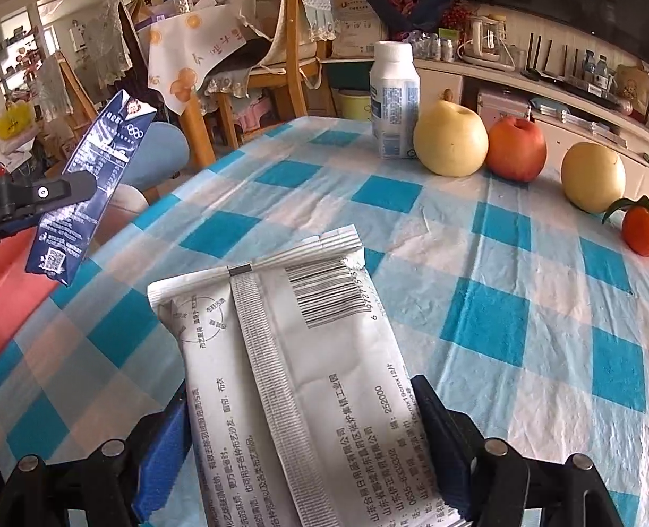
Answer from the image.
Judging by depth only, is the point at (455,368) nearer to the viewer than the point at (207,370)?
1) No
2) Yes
1)

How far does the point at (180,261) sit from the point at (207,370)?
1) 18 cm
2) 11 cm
1)

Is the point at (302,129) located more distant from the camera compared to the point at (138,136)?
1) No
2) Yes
2)

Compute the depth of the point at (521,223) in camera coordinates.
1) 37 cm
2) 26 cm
2)

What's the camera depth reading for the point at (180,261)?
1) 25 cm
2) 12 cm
1)

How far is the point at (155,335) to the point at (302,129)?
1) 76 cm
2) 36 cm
2)

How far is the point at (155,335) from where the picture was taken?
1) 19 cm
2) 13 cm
1)

